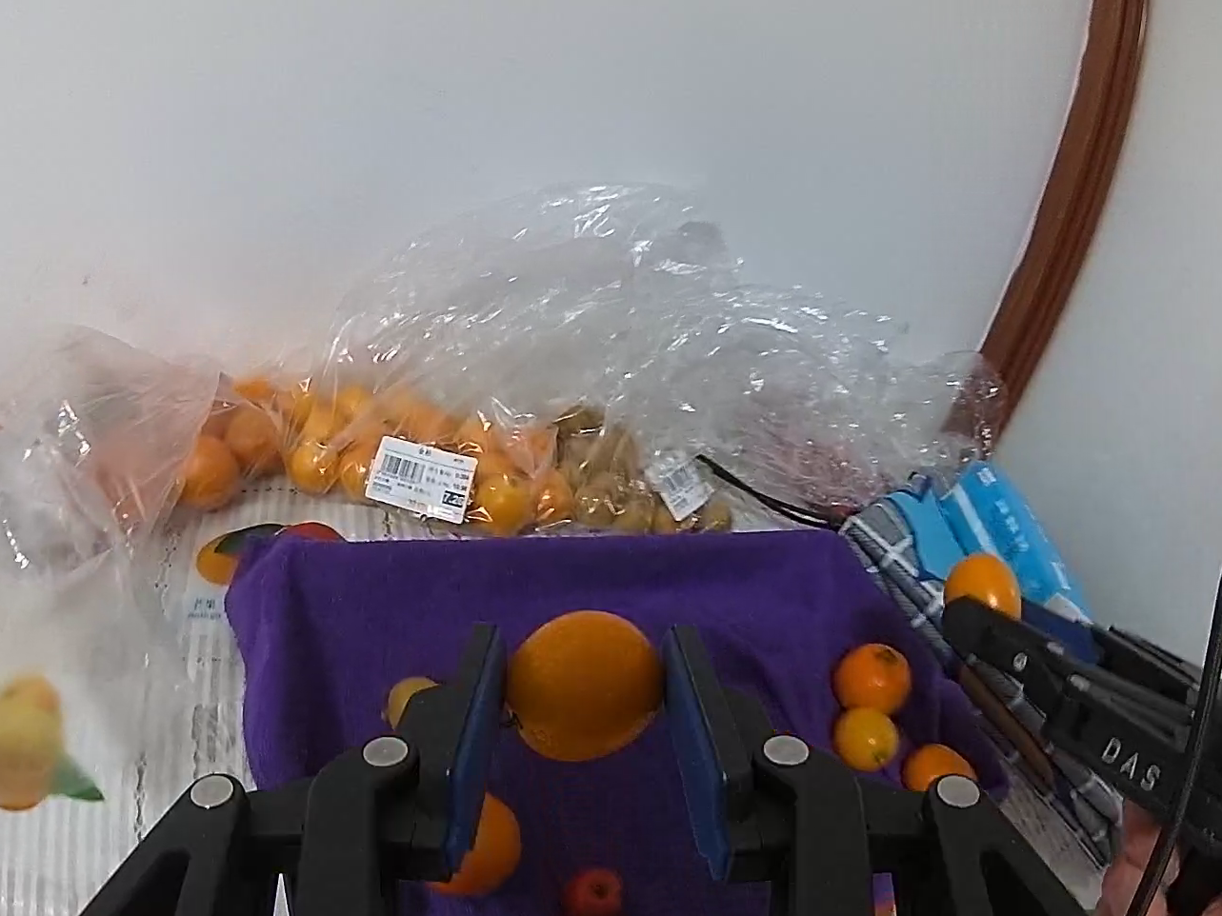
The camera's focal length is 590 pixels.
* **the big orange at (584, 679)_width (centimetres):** 3.1
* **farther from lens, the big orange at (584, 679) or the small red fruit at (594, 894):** small red fruit
